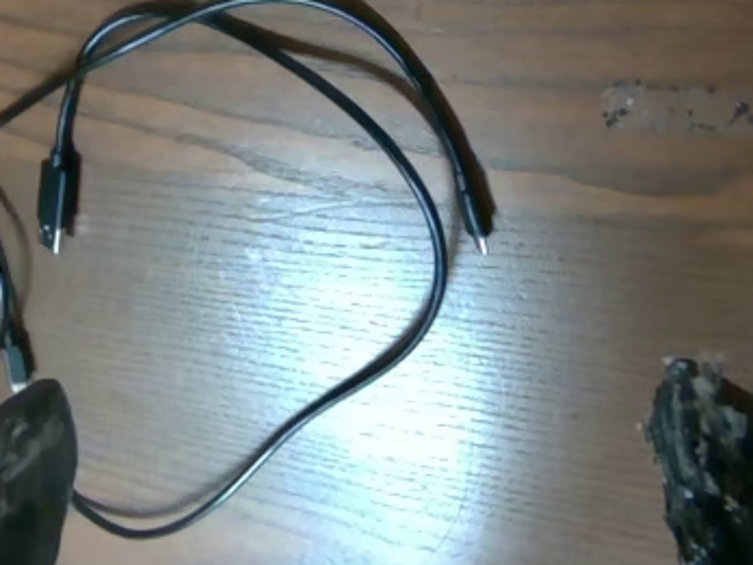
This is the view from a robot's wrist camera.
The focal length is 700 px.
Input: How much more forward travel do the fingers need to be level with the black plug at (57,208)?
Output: Approximately 19.2cm
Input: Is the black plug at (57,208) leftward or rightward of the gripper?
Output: Left
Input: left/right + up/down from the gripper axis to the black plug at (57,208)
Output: Left: 12.3cm and down: 6.1cm
